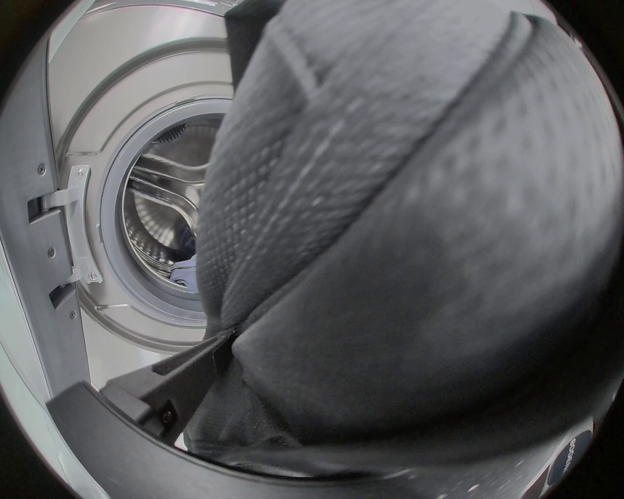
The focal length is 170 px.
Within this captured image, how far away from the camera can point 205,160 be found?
36.1 cm

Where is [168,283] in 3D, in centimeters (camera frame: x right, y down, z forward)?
(-24.1, 5.8, 22.7)

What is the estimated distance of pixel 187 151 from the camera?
0.327m

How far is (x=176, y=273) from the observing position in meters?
0.278

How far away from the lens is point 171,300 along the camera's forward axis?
0.207m

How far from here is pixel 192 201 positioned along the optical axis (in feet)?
1.239

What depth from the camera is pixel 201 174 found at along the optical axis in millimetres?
368

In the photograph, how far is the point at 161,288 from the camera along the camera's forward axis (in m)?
0.209

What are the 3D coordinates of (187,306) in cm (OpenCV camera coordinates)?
(-20.1, 9.2, 22.4)

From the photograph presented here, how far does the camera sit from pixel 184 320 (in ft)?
0.675

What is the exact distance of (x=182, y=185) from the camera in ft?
1.142
